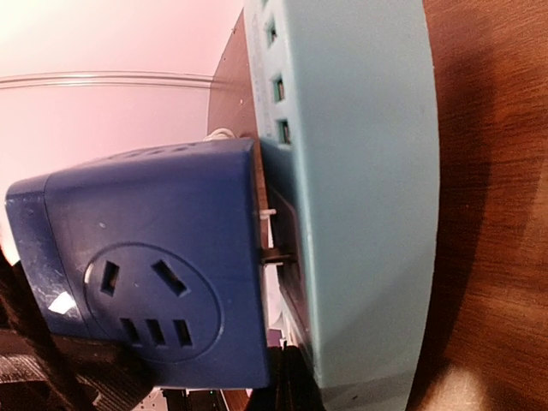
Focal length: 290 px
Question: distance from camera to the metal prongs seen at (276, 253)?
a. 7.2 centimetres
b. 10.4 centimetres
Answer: a

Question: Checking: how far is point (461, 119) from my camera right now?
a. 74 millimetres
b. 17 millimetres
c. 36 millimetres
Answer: a

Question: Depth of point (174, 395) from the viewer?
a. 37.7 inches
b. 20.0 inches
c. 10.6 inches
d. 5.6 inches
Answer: b

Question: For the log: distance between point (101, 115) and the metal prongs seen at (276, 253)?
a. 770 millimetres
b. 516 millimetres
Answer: a

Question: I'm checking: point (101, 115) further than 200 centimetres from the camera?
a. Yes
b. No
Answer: b

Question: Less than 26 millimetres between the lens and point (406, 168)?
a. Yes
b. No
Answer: b

